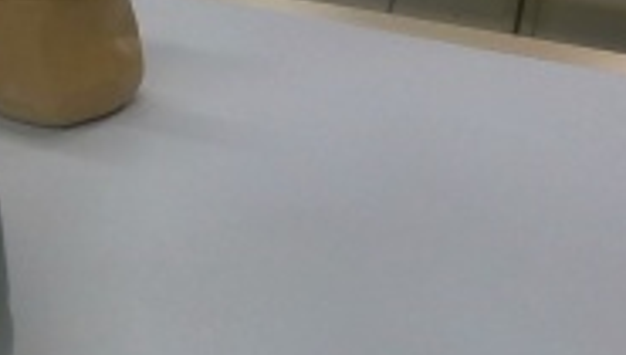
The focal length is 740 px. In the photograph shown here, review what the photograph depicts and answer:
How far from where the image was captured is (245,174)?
0.292m

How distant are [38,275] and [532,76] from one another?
10.81 inches

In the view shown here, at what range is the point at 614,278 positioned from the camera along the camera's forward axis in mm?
243

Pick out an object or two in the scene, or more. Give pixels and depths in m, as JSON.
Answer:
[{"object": "pot", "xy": [42, 18], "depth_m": 0.296}]

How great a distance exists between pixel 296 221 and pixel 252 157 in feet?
0.167

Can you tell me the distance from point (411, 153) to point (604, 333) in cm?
11.7

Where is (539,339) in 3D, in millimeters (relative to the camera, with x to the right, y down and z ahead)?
(65, 47, 216)

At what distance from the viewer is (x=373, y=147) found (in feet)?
1.035

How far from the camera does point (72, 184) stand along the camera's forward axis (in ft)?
0.916

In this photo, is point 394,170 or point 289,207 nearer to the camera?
point 289,207

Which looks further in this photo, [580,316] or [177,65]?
[177,65]

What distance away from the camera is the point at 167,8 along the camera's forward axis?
1.543ft

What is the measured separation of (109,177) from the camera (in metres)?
0.285

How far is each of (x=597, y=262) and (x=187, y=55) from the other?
0.242 m

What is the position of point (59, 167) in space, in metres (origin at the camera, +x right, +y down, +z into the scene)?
(-0.102, -0.004, 0.291)

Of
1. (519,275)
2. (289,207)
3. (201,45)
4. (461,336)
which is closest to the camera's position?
(461,336)

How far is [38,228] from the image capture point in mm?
253

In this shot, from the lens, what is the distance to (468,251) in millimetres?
253
